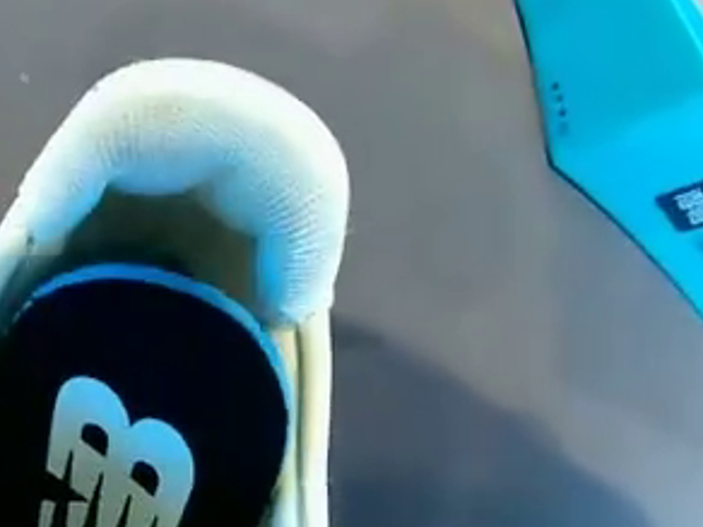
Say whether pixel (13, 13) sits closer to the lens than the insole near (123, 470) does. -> No.
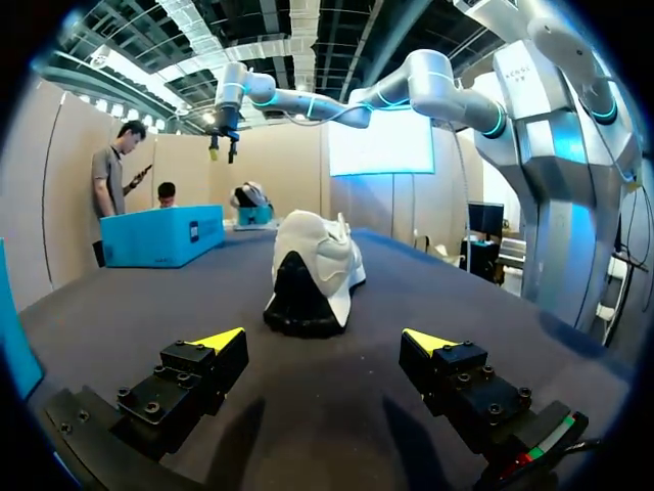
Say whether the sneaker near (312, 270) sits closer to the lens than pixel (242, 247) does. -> Yes.
